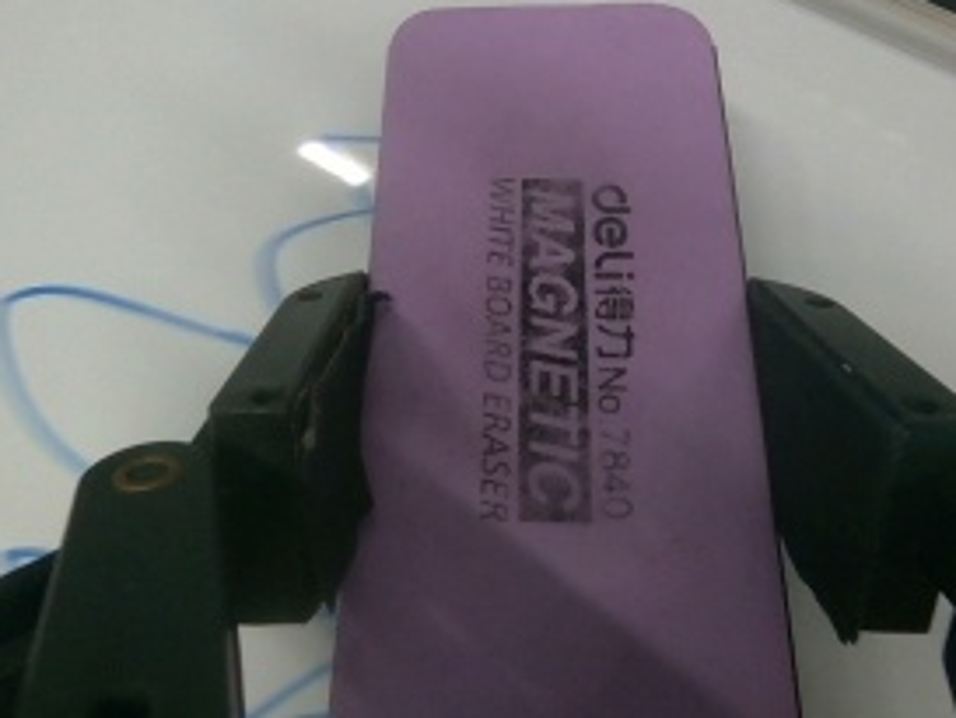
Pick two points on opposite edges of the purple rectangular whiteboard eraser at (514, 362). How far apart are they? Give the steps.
True span ≈ 4.2 cm
Endpoints: (372, 362), (751, 362)
Span in pixels = 751 - 372 = 379 px
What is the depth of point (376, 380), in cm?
8.5
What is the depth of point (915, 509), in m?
0.066
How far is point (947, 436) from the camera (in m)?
0.063
